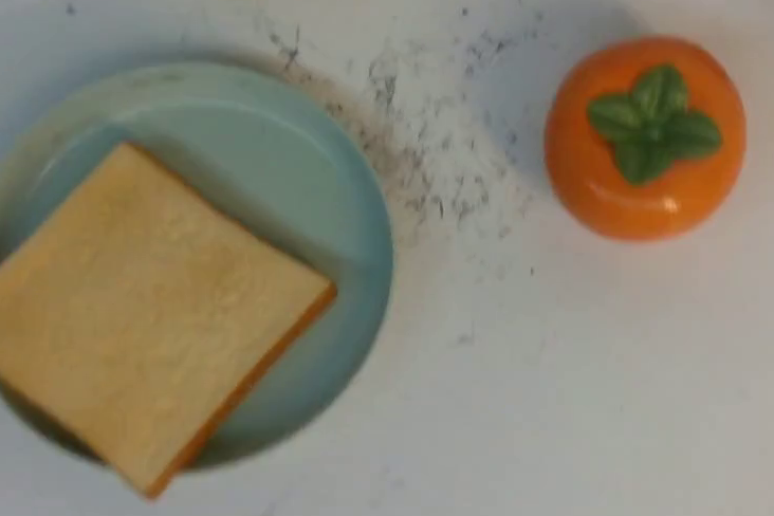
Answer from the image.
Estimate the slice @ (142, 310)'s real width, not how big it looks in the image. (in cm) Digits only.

12.0

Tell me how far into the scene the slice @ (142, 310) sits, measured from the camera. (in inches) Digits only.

16.4

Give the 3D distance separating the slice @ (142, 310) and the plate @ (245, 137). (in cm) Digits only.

9.7

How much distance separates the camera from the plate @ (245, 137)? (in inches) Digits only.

18.0

